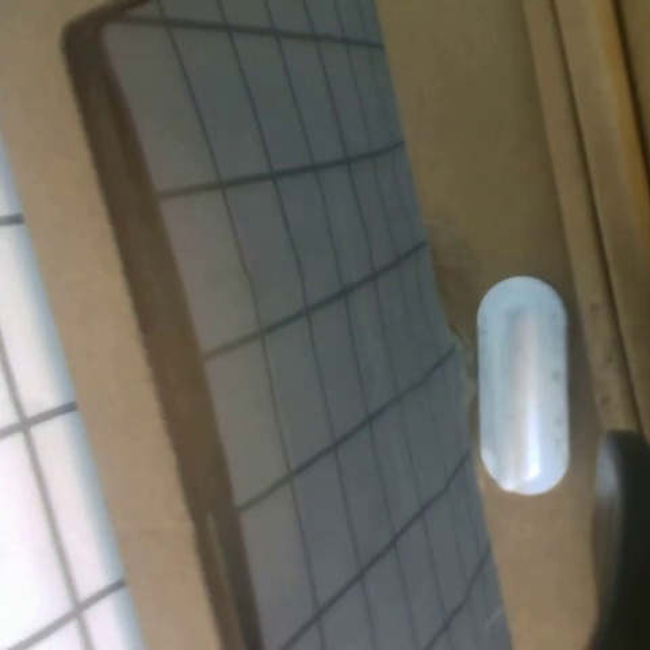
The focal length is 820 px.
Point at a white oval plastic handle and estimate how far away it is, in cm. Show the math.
Pixel: (522, 312)
Edge pixels: (521, 276), (524, 493)
Span in pixels = sqrt((524 - 521)**2 + (493 - 276)**2) = 217 px
Physical span ~ 4.1 cm
Distance = focal length * physical span / span in pixels = 820 * 4.1 / 217 = 15.5 cm
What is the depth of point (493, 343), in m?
0.151
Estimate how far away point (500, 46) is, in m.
0.143
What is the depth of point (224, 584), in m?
0.212
